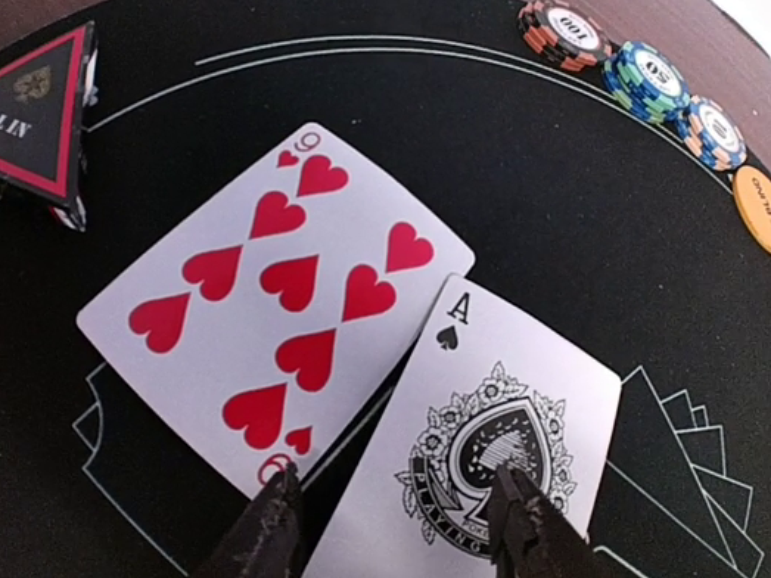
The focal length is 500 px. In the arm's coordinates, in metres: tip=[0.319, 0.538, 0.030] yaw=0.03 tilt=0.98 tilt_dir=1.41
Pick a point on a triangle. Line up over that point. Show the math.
Triangle: pixel (9, 127)
Going straight down, the gripper lands at: (391, 493)
Gap right in the image ~ -0.106 m
Gap up in the image ~ 0.074 m
Image right, in the arm's axes = (cos(yaw), sin(yaw)) = (cos(0.03), sin(0.03)) = (1.000, 0.030)
Image up, in the arm's axes = (-sin(yaw), cos(yaw)) = (-0.030, 1.000)
Move = gap right * image right + gap up * image up = -0.106 * (1.000, 0.030) + 0.074 * (-0.030, 1.000) = (-0.108, 0.071) m
New position = tip + move = (0.319, 0.538) + (-0.108, 0.071) = (0.211, 0.609) m
Distance to move = sqrt((-0.108)**2 + 0.071**2) = 0.129 m
Already lined up (within 0.02 m)? 0.129 >= 0.02, so no
